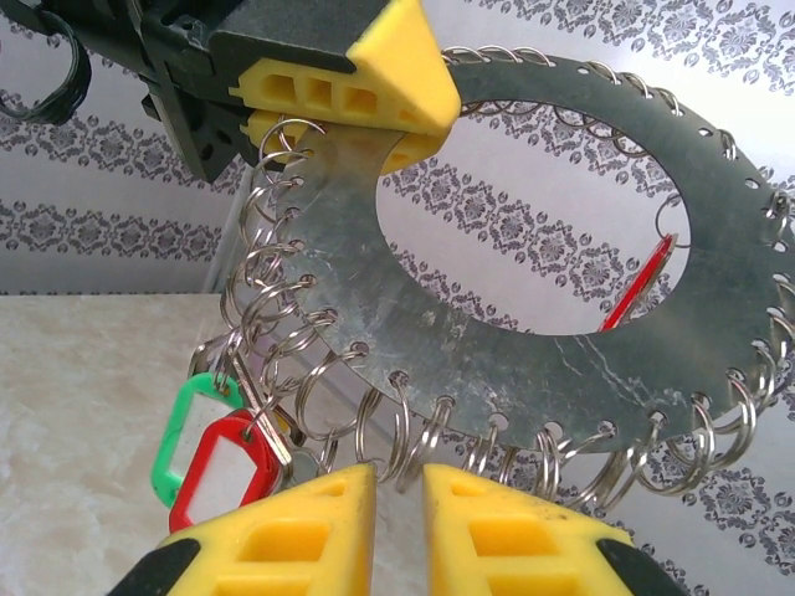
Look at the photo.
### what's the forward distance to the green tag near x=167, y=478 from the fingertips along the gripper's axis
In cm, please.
Roughly 3.1 cm ahead of the tips.

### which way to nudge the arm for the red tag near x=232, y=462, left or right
Hmm, left.

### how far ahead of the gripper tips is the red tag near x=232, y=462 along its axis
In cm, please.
Approximately 2.5 cm.

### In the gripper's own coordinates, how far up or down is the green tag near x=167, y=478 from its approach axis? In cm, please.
Move 2.9 cm down.

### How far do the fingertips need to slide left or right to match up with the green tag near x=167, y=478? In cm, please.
About 6.4 cm to the left.

